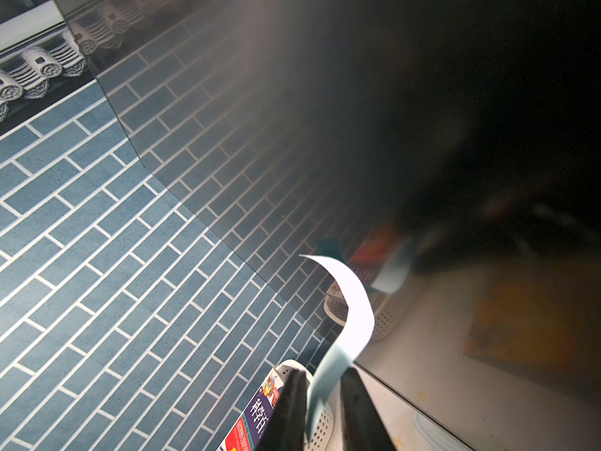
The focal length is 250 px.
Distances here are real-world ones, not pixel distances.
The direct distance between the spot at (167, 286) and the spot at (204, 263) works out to 9.2 centimeters.
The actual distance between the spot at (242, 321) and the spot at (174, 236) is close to 26.5 centimeters.
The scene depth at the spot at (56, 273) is 52.6 centimeters.
